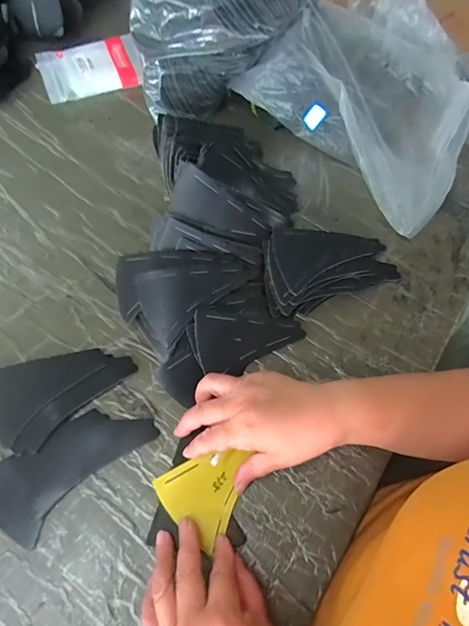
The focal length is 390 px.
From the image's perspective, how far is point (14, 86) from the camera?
0.617m

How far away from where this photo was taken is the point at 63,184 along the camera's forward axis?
0.538 meters

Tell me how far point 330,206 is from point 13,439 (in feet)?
1.531

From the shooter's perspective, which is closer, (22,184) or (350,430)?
(350,430)

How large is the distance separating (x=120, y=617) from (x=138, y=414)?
0.167 metres

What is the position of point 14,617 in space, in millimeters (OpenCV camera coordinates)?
(-179, 248, 319)

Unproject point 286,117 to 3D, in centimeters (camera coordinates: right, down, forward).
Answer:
(7.6, -28.4, 56.9)

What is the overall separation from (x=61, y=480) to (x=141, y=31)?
572 millimetres

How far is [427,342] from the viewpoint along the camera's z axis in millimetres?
456

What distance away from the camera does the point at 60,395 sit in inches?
15.78

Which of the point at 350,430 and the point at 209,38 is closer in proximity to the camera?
the point at 350,430

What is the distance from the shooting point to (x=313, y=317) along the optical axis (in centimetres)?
46.2

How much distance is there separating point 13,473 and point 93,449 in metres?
0.072

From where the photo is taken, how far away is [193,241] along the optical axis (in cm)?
43.9

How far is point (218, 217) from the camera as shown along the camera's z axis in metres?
0.449

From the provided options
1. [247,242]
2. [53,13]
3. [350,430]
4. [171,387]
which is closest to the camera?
[350,430]

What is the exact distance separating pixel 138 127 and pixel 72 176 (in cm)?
12.6

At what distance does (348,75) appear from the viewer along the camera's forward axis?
53.0 cm

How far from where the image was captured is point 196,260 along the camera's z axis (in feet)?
1.427

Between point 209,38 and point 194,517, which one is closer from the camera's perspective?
point 194,517

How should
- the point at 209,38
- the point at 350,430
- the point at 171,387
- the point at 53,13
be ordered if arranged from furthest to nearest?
the point at 53,13 → the point at 209,38 → the point at 171,387 → the point at 350,430

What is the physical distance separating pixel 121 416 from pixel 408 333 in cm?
33.5

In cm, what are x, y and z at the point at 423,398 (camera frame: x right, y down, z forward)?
(16.8, 7.6, 34.8)
